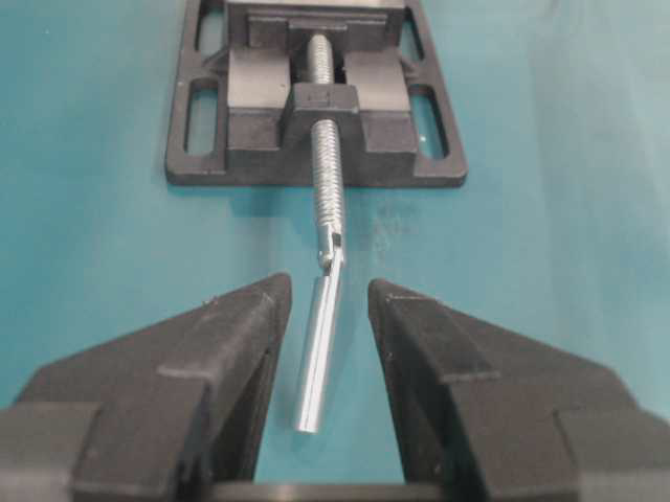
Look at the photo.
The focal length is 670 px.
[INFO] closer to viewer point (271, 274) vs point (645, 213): point (271, 274)
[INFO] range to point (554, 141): 16.2 in
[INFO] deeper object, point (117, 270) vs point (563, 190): point (563, 190)
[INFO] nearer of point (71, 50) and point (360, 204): point (360, 204)
